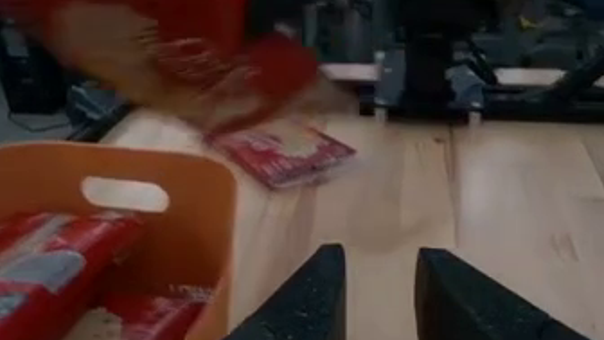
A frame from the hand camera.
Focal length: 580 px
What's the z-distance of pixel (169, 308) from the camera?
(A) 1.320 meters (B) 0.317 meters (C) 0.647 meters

B

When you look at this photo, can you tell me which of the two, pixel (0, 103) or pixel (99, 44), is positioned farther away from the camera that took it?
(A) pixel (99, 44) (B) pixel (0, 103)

B

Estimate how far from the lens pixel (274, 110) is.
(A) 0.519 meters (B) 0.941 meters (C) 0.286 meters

C

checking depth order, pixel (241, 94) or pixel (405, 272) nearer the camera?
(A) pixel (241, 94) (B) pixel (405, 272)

A

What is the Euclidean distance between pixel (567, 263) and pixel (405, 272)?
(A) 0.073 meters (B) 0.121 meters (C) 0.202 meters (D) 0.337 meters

B

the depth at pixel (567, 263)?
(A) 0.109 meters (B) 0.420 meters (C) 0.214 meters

B

